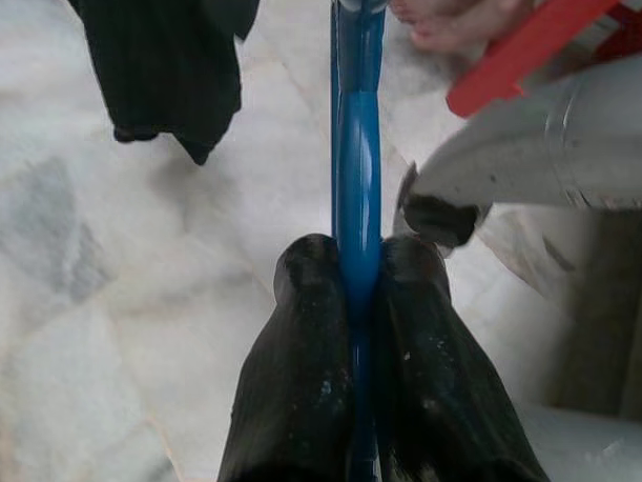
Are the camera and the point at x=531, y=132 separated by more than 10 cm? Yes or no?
Yes
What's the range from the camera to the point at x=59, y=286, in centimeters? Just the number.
71.1
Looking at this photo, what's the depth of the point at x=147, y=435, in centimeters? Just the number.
70.5
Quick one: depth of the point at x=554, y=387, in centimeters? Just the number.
82.7
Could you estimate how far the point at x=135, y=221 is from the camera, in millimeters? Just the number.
753
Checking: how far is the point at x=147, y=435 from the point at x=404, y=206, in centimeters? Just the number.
58.0
